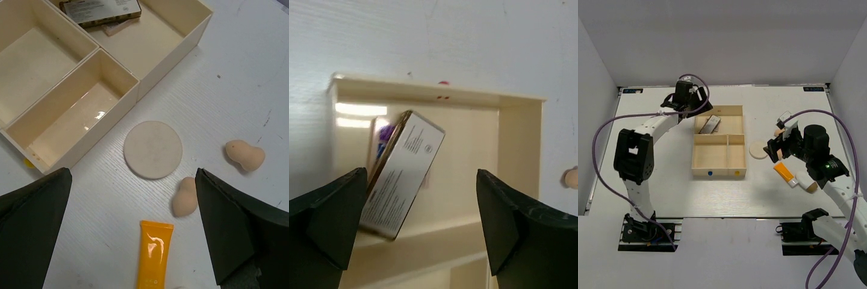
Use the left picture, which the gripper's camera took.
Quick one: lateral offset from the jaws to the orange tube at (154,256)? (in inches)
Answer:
0.9 inches to the right or so.
